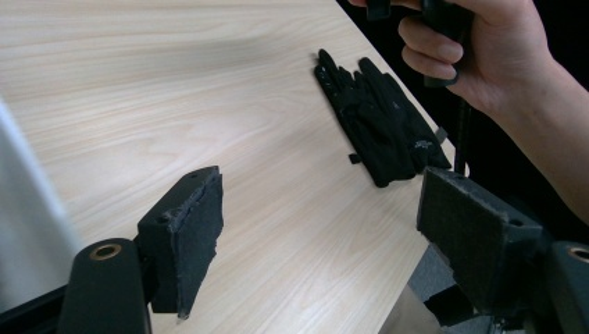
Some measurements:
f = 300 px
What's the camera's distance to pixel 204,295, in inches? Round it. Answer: approx. 9 in
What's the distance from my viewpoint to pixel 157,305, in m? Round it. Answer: approx. 0.07 m
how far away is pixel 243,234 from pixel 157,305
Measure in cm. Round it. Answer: approx. 19 cm
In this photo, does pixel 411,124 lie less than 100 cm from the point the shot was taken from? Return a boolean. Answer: true
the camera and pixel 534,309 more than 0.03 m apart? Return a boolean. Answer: true
